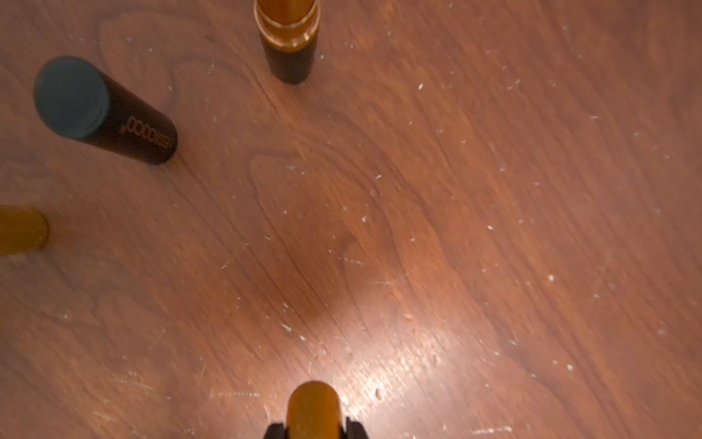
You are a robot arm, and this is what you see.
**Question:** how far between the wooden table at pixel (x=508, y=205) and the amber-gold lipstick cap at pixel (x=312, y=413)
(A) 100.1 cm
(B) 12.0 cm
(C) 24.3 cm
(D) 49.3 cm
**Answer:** B

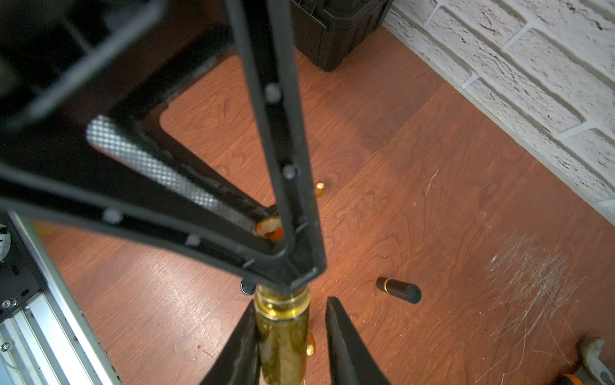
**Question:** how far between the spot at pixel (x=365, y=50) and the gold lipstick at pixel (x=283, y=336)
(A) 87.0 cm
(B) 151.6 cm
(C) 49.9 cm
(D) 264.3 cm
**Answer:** C

